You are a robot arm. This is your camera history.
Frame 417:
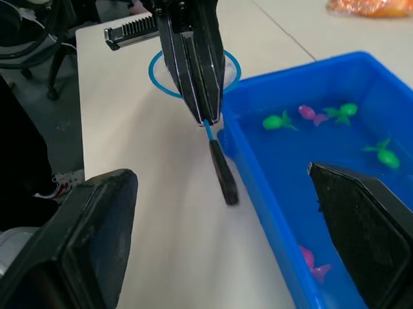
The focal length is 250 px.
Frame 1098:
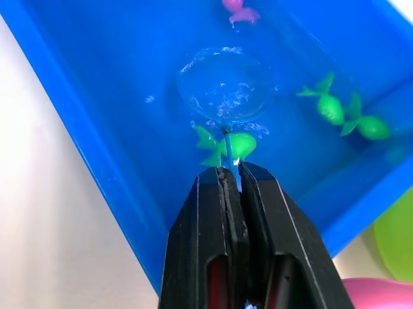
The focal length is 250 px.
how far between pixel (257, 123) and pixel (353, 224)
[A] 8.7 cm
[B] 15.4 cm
[A] 8.7 cm
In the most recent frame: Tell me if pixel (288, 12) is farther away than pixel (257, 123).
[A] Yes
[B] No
[A] Yes
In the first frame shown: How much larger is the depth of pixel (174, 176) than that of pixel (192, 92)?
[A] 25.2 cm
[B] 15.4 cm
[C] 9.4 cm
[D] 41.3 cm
[B] 15.4 cm
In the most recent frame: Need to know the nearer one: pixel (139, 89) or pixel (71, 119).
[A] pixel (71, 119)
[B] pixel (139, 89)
[A] pixel (71, 119)
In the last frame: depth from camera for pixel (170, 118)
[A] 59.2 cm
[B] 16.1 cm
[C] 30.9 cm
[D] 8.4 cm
[B] 16.1 cm
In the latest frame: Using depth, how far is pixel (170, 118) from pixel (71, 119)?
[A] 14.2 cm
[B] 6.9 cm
[B] 6.9 cm
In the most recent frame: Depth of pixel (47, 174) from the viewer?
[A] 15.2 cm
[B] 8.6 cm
[A] 15.2 cm
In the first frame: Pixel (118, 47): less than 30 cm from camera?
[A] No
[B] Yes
[B] Yes
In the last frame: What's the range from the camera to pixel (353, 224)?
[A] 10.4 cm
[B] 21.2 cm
[A] 10.4 cm
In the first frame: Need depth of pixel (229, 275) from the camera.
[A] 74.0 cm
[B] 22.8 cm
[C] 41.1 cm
[B] 22.8 cm
